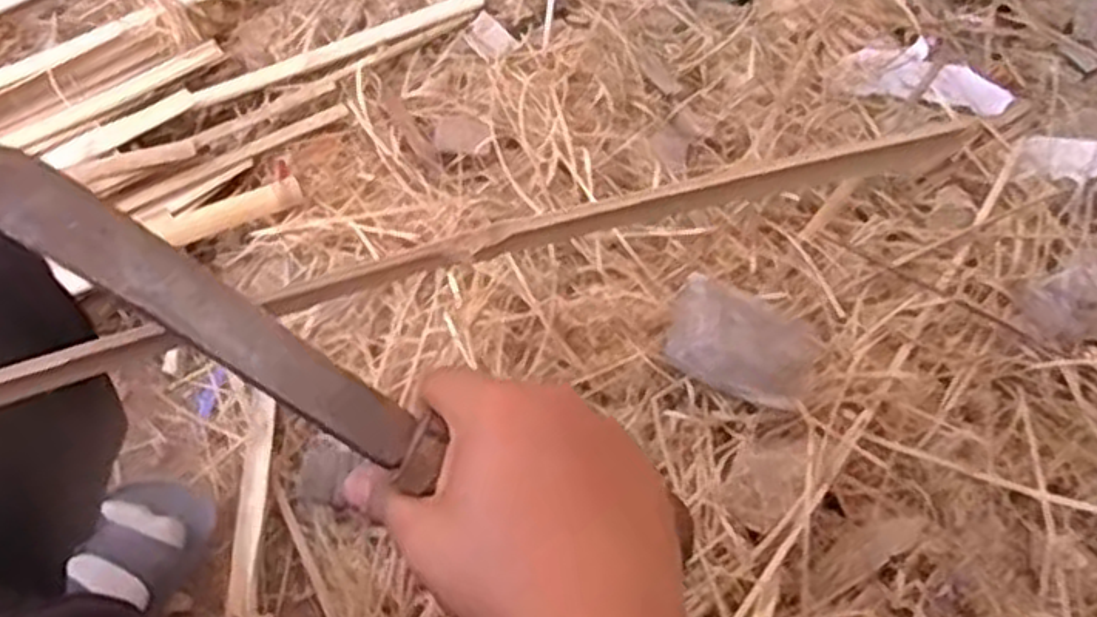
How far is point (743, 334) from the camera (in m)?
0.822
